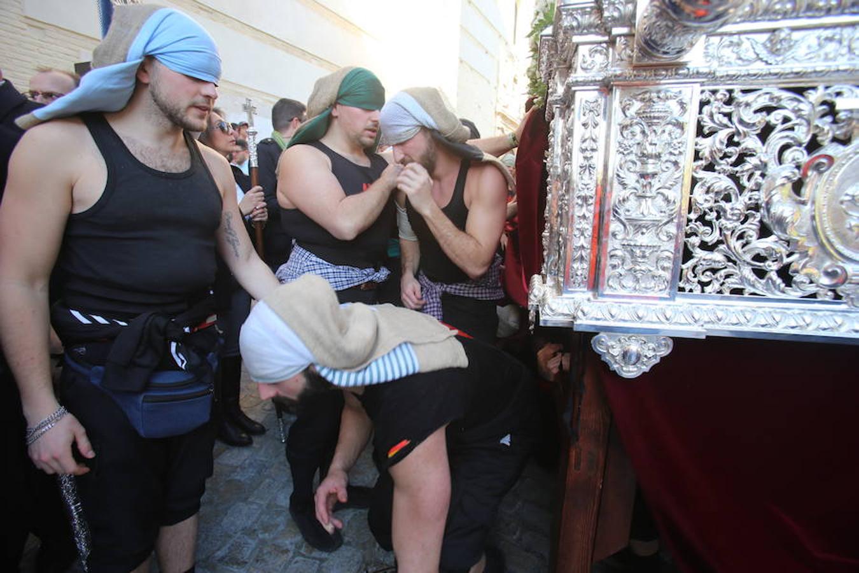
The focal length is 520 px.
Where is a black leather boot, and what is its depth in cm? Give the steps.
Pixel: (223, 419)
Opposite edges: (218, 365), (235, 445)
Size in the image = √((235 − 218)² + (445 − 365)²) = 82 px
Actual size ≈ 36.4 cm
Depth = focal length × actual size / size in the image = 520 × 36.4 / 82 = 230.8 cm
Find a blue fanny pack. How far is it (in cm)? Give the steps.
Pixel: (161, 398)
Opposite edges: (65, 363), (211, 403)
Size in the image = √((211 − 65)² + (403 − 363)²) = 151 px
Actual size ≈ 38.2 cm
Depth = focal length × actual size / size in the image = 520 × 38.2 / 151 = 131.5 cm
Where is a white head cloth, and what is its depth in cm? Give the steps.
Pixel: (272, 347)
Opposite edges: (251, 310), (290, 377)
Size in the image = √((290 − 251)² + (377 − 310)²) = 78 px
Actual size ≈ 17.0 cm
Depth = focal length × actual size / size in the image = 520 × 17.0 / 78 = 113.3 cm
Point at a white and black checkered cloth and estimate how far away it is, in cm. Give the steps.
Pixel: (328, 270)
Opposite edges: (281, 265), (387, 278)
Size in the image = √((387 − 281)² + (278 − 265)²) = 107 px
Actual size ≈ 37.0 cm
Depth = focal length × actual size / size in the image = 520 × 37.0 / 107 = 179.8 cm
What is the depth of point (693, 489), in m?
1.15
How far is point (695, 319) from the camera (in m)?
1.03
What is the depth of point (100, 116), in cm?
128.0
